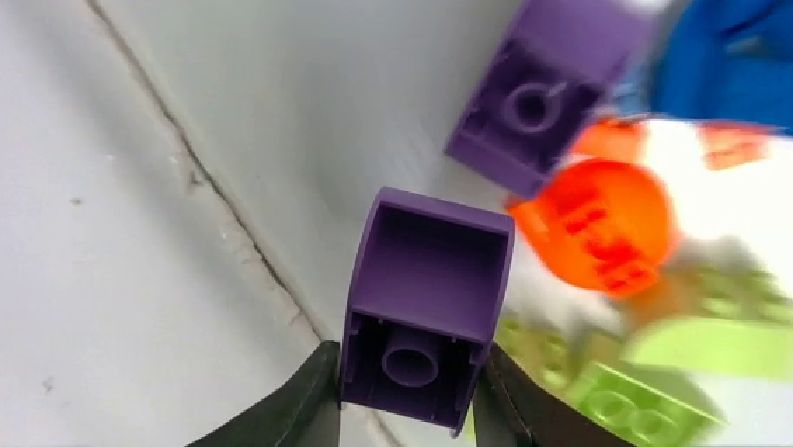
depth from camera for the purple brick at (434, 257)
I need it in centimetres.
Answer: Roughly 12.1 centimetres
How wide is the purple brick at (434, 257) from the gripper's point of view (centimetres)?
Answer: Roughly 3.1 centimetres
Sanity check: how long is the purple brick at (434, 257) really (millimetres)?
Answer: Roughly 51 millimetres
